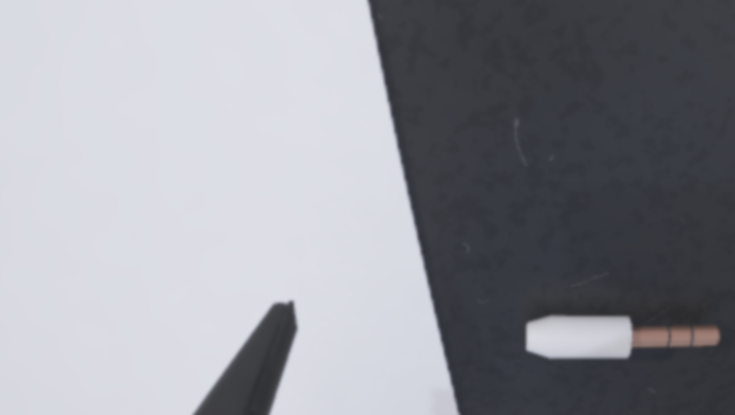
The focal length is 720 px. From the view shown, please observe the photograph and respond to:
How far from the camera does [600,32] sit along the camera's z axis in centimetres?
17.4

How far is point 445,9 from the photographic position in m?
0.18

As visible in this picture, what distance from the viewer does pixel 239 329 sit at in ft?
0.78

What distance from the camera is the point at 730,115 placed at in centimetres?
17.8

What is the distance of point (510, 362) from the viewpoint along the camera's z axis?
0.755 ft

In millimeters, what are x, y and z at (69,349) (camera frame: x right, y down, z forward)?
(-114, 55, 258)

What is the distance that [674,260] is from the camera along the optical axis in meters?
0.20

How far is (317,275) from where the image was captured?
0.22m

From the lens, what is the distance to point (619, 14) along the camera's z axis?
17.1 cm
